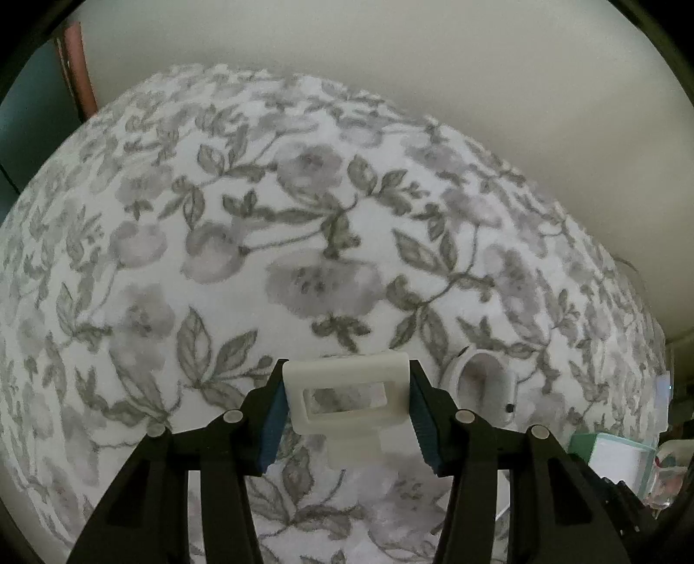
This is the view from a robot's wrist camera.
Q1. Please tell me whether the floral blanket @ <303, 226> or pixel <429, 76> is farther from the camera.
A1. pixel <429, 76>

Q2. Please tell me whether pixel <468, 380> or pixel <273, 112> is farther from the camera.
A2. pixel <273, 112>

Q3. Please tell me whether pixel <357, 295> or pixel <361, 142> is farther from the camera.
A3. pixel <361, 142>

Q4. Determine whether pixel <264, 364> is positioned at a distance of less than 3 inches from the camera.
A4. nope

